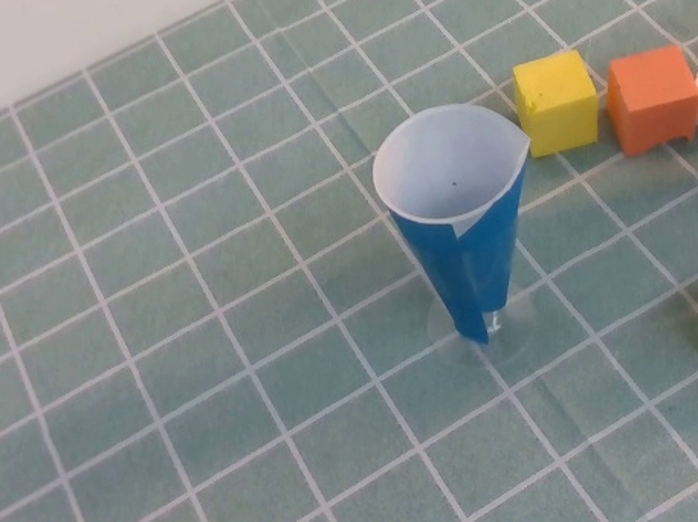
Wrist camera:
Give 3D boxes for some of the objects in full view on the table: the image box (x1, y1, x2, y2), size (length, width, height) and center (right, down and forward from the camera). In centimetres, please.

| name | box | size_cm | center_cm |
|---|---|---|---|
| blue paper cone | [373, 105, 530, 343] | [5.5, 5.3, 12.4] | [4.9, -0.3, 38.5] |

